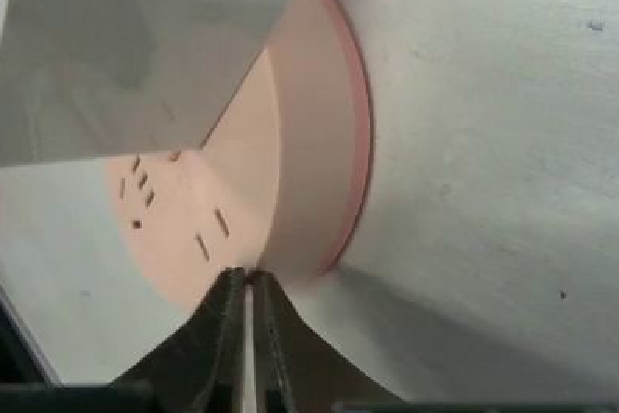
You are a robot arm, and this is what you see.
If we keep only the pixel columns to the left of the white adapter located at (103,16)'s center, is the socket located at (282,187)'s center kept?
Answer: No
For someone facing the camera, would it be right to tell them the socket located at (282,187) is on their left compared to the white adapter located at (103,16)?
Answer: Yes
Sweeping a ruler's edge bottom-to-top across the picture, which object does it meet first, the socket located at (282,187) or the white adapter located at (103,16)?
Answer: The socket
